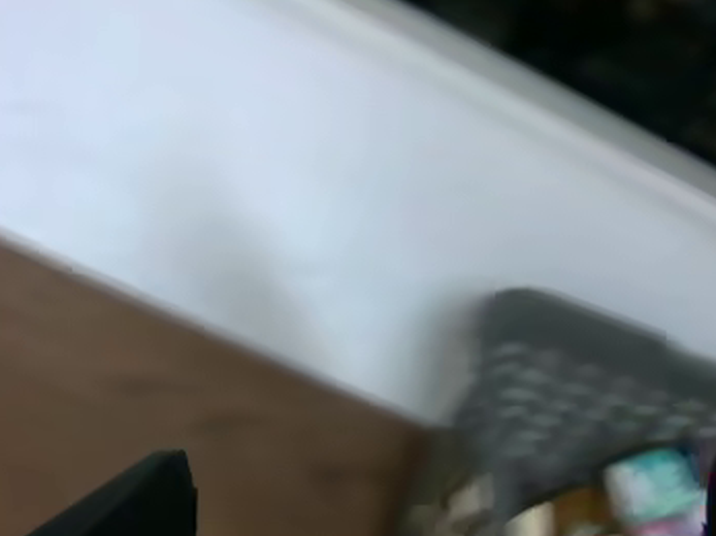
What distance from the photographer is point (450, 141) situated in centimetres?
51.4

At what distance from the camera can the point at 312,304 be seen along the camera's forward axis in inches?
25.83

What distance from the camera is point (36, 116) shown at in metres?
0.591

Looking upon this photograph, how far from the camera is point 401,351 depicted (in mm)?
670

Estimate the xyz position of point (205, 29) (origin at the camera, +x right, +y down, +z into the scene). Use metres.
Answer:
(-0.113, -0.179, 0.506)

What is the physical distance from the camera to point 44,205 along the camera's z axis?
2.148 feet

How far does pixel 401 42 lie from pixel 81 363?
40.5 centimetres

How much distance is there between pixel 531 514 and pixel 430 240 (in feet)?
0.906

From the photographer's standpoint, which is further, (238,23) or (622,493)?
(622,493)

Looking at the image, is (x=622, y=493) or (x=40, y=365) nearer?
(x=622, y=493)

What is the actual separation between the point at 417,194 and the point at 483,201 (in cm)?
5.4

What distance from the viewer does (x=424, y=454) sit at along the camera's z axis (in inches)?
27.73

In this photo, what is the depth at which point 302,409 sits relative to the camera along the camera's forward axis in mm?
686

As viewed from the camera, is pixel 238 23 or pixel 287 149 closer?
pixel 238 23

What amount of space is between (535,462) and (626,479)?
8.0cm

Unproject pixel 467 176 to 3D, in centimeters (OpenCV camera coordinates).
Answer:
(8.8, -7.3, 53.0)

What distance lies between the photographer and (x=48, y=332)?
63.9cm

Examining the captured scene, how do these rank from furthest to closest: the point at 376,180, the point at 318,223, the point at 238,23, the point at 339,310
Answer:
the point at 339,310 → the point at 318,223 → the point at 376,180 → the point at 238,23

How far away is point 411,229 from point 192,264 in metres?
0.223

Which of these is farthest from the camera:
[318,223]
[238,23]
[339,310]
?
[339,310]

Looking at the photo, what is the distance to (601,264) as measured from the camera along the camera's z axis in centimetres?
55.3

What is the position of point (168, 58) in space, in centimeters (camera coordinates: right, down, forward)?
(-14.7, -16.3, 52.8)

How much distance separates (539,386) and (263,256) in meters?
0.275
